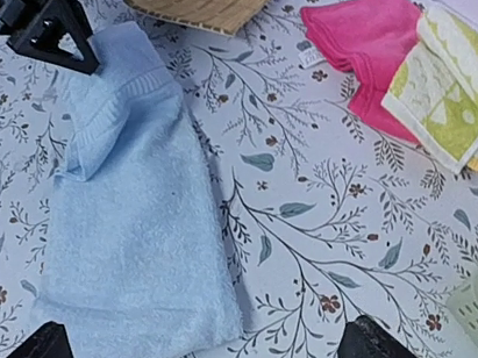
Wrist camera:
Pulling the pink towel at <365, 35> to centre it in the picture: is the leading edge its right or left side? Format: JSON
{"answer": "left"}
If you guide a person facing the camera toward the light blue towel at <137, 287> by clock directions, with 12 straight ahead, is it closer to 9 o'clock or 3 o'clock? Format: JSON
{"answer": "3 o'clock"}
To grab the light blue towel at <137, 287>, should the gripper move toward the left or right side of the image? Format: JSON
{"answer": "left"}
